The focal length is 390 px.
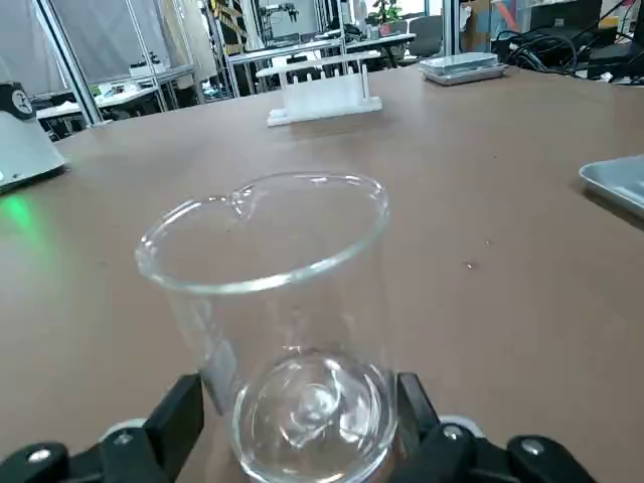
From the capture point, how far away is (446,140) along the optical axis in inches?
19.54

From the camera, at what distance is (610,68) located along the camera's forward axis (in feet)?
2.267

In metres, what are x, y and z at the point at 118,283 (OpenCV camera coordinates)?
(-0.161, 0.031, 0.304)

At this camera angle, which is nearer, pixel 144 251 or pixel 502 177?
pixel 144 251

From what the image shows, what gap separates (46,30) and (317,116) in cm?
102.2

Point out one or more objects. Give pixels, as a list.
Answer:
- beaker [292, 333]

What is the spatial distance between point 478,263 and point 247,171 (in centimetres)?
34.9

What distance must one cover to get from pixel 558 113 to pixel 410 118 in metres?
0.210

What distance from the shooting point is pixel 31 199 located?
0.567 metres

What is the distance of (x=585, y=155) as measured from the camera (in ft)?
1.251

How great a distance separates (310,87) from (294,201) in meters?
0.627

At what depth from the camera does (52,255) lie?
37.4 centimetres

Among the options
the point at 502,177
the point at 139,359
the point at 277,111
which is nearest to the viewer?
the point at 139,359

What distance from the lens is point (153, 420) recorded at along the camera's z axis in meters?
0.111

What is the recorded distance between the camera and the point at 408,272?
0.840ft

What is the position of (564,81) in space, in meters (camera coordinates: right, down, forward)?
(0.434, -0.293, 0.696)

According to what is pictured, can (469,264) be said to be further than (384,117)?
No

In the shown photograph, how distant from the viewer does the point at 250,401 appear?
14.8cm
